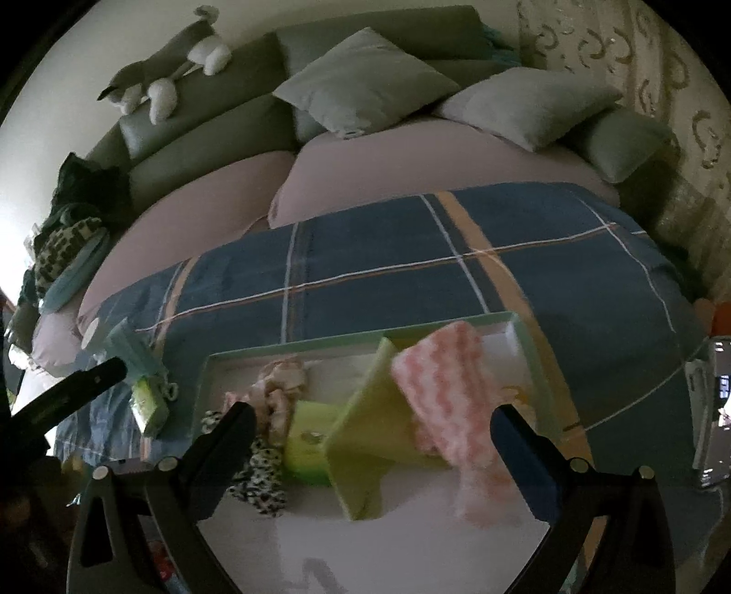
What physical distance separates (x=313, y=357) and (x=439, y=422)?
138mm

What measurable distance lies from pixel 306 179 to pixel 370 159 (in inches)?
5.62

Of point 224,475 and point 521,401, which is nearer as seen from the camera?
point 224,475

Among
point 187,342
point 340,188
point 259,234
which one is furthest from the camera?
point 340,188

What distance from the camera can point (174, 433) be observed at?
0.778 ft

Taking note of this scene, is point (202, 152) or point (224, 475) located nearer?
point (224, 475)

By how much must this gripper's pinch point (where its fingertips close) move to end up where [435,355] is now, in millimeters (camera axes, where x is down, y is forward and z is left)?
(-16, 41, -39)

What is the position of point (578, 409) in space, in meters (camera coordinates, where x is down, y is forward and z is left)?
(0.074, 0.184, -0.178)

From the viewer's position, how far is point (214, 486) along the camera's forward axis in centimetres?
6.9

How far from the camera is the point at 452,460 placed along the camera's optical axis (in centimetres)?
15.1

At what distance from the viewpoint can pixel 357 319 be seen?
279 mm

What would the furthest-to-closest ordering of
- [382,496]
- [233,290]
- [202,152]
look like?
1. [202,152]
2. [233,290]
3. [382,496]

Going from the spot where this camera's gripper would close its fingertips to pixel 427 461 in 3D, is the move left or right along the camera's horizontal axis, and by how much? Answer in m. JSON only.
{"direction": "right", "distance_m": 0.039}

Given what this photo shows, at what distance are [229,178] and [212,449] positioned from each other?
2.679 ft

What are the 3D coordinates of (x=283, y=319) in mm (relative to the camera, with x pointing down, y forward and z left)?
(-3, 296, 95)

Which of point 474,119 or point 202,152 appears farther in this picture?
point 202,152

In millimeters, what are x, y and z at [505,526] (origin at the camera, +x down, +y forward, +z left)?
(150, 149, -99)

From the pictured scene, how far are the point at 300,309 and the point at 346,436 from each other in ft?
0.547

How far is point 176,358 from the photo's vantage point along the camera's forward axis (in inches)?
11.59

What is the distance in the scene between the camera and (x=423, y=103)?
61.2 cm

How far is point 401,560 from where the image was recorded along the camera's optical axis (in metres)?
0.150

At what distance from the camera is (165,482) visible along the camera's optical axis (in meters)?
0.054

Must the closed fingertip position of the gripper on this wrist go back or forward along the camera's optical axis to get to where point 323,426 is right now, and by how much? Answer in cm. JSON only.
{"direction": "forward", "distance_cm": 6.7}

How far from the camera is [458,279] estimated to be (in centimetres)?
28.6

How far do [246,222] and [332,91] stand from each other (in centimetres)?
46.3

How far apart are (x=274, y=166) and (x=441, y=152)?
0.494 meters

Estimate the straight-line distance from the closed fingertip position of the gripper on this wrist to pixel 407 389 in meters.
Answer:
0.052
